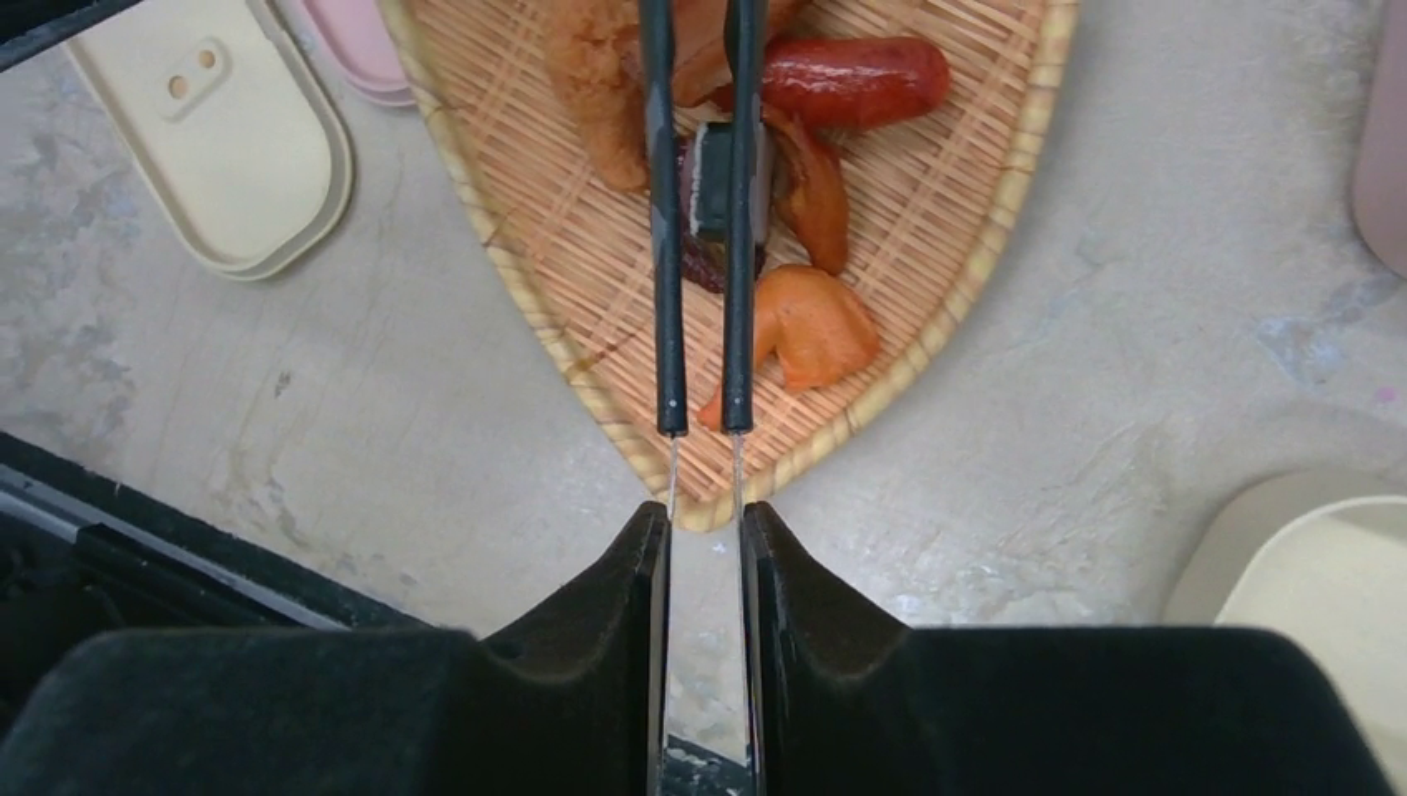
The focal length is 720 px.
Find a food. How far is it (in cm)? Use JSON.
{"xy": [813, 327], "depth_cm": 25.4}
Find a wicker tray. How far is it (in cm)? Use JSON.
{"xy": [939, 169], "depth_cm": 25.2}
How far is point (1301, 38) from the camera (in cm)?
23.3
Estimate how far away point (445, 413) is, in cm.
33.6
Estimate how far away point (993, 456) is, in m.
0.279
